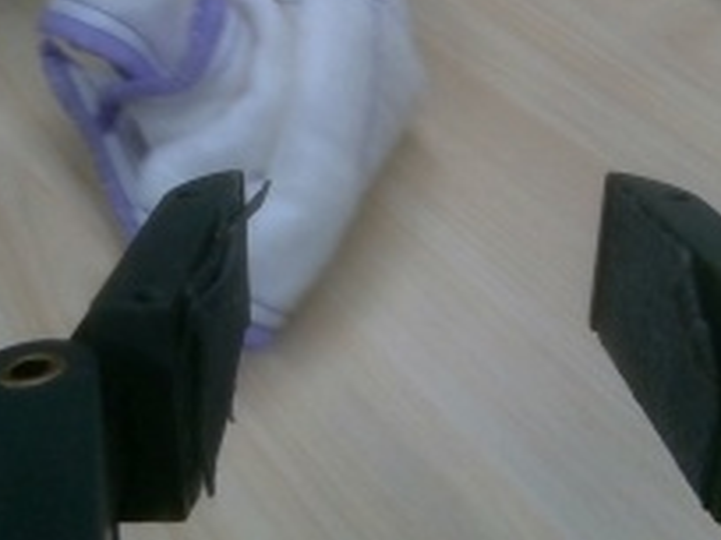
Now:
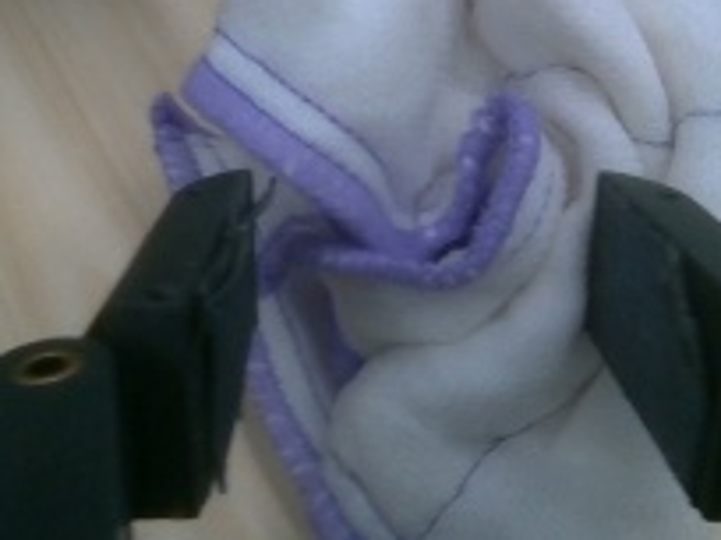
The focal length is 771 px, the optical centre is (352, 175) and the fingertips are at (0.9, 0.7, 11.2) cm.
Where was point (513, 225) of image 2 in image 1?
[213, 53]
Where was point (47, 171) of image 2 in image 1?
out of view
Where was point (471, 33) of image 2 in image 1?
out of view
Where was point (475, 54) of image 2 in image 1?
out of view
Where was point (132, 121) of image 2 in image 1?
[35, 68]
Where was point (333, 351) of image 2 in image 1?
[139, 149]
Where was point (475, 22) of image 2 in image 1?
out of view
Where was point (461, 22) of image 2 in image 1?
out of view
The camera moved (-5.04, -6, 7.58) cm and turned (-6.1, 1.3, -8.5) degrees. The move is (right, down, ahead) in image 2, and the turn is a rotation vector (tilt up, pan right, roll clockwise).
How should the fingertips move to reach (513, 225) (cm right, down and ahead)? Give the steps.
In image 1: (213, 53)
Lens distortion: small
Corrected for the turn = (213, 53) rotated by (6.1, -1.3, 8.5) degrees = (218, -55)
Shift in x = 218 - 513 = -295 px
Pixels from centre = 218 - 352 = -134 px
Depth = (focal length * move right - pixels from centre * move ahead) / shift = (771 * (-5.04) - (-134) * 7.58) / (-295) = (-3885.84 - (-1015.72)) / (-295) = -2870.12 / (-295) = 9.7 cm
Right of the camera = (x - centre x) * depth / focal length = (513 - 352) * 9.7 / 771 = 2.0 cm
Down from the camera = (y - centre y) * depth / focal length = (225 - 175) * 9.7 / 771 = 0.6 cm
From the fingertips = (right, down, depth) - fingertips = (2.0, 0.6, 9.7) - (0.9, 0.7, 11.2) = (1.1, -0.1, -1.5) cm
Is that point where the fingertips would close? yes
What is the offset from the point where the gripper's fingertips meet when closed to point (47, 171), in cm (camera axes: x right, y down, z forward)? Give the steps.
In image 1: out of view, so can't triangulate
Estimated depth ~ 16.4 cm
Right of the camera = (x - centre x) * depth / focal length = (47 - 352) * 16.4 / 771 = -6.5 cm
Down from the camera = (y - centre y) * depth / focal length = (171 - 175) * 16.4 / 771 = -0.1 cm
From the fingertips = (right, down, depth) - fingertips = (-6.5, -0.1, 16.4) - (0.9, 0.7, 11.2) = (-7.4, -0.8, 5.2) cm
Is that point where the fingertips would close? no
